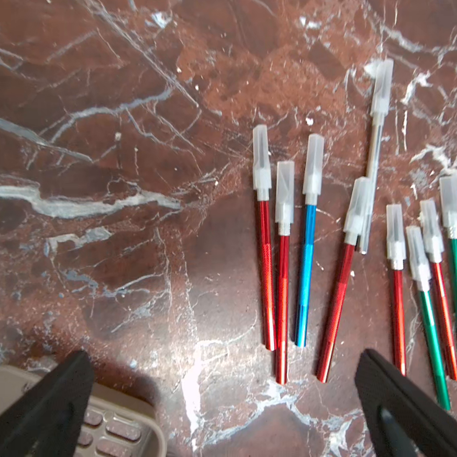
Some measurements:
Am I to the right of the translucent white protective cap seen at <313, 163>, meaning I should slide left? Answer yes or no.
no
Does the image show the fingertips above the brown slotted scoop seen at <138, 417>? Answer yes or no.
yes
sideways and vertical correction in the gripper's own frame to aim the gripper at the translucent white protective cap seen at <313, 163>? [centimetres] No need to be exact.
6 cm right; 2 cm up
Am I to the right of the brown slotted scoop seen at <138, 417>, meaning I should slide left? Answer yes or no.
yes
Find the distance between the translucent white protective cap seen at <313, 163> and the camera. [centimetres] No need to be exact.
20 cm
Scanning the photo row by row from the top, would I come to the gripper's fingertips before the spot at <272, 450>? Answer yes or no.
yes
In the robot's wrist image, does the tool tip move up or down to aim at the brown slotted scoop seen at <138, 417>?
down
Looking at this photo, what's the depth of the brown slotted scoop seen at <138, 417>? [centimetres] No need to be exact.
15 cm
